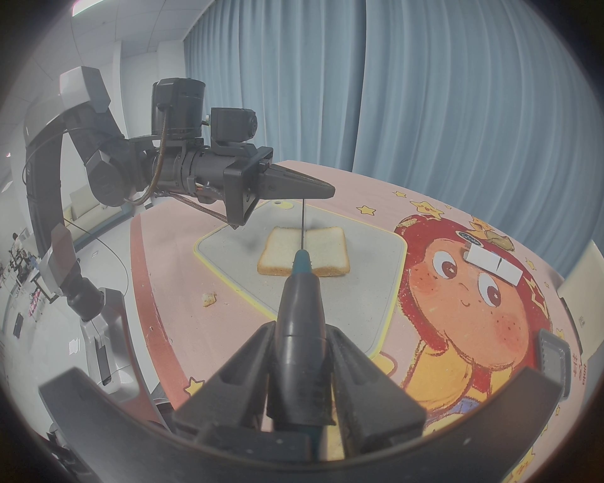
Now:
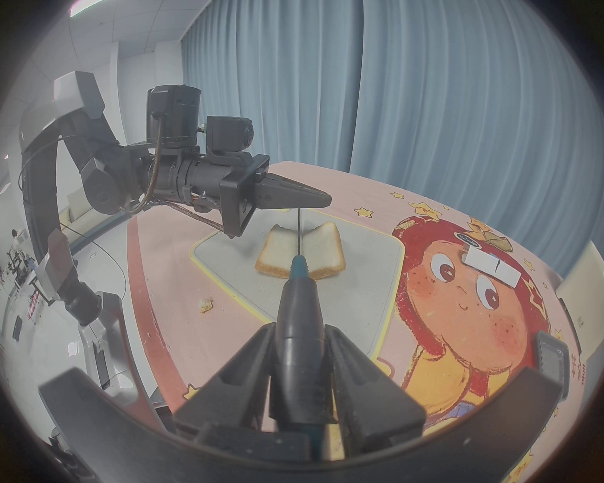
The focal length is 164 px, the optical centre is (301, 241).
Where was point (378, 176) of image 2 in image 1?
[380, 176]
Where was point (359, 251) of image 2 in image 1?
[361, 247]
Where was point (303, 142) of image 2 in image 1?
[305, 141]
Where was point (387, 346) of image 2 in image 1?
[390, 341]
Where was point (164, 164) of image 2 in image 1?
[169, 156]
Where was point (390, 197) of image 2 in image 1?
[392, 195]
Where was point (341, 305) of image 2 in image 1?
[344, 300]
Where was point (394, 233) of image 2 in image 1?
[396, 230]
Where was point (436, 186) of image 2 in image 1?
[438, 186]
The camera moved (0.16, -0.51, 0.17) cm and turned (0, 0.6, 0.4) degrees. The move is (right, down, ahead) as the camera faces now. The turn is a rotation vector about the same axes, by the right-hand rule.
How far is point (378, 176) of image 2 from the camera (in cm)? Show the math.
Match in image 1: (380, 176)
Lens distortion: too large to triangulate
Depth ≈ 87.6 cm
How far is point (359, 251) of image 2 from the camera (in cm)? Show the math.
Match in image 1: (361, 247)
Lens distortion: small
Corrected for the turn = (361, 247) rotated by (0, -0.6, -0.4) degrees = (359, 247)
Disparity in y = 247 - 251 = -4 px, too small to triangulate
Depth ≈ 20.8 cm
